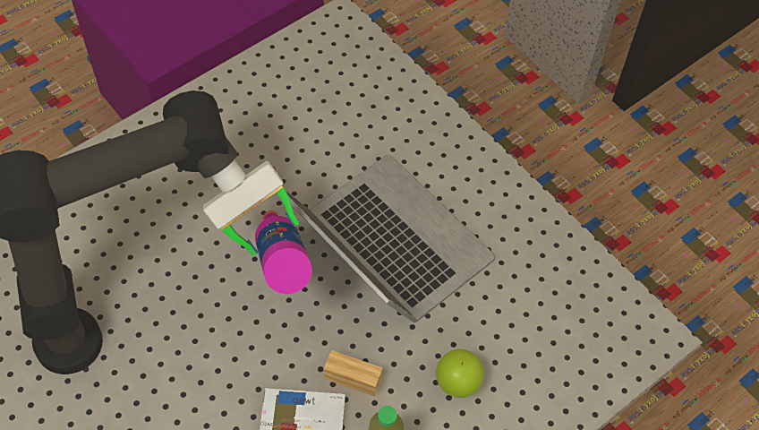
Report the depth value at the bottle near (282, 254). Use a full sentence.
The camera depth at the bottle near (282, 254) is 1.70 m.
Guess how far the laptop near (398, 238) is from the lens. Use a full sentence.
The laptop near (398, 238) is at a depth of 2.08 m.
Pick the nearer of the block near (353, 373) and the surface at (531, 160). Use a full sentence.
In the comparison between the block near (353, 373) and the surface at (531, 160), the closer to the camera is the block near (353, 373).
